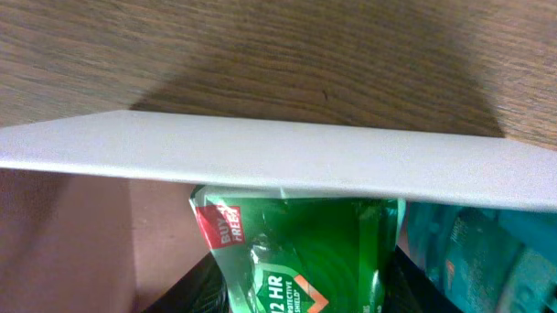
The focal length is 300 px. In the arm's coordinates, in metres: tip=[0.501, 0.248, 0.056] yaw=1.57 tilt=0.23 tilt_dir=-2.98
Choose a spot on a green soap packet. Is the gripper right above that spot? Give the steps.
Green soap packet: pixel (302, 253)
Spot straight below the gripper: (289, 260)
Error right in the image ≈ 0.004 m
Error up in the image ≈ 0.016 m
Image right, in the arm's axes = (cos(yaw), sin(yaw)) = (cos(1.57), sin(1.57)) = (0.001, 1.000)
Image up, in the arm's axes = (-sin(yaw), cos(yaw)) = (-1.000, 0.001)
Move = error right · image right + error up · image up = 0.004 · (0.001, 1.000) + 0.016 · (-1.000, 0.001) = (-0.016, 0.004) m
New position = tip + move = (0.501, 0.248) + (-0.016, 0.004) = (0.485, 0.252) m
Distance to move = √((-0.016)² + 0.004²) = 0.016 m
Lined up (within 0.02 m)? 0.016 < 0.02, so yes
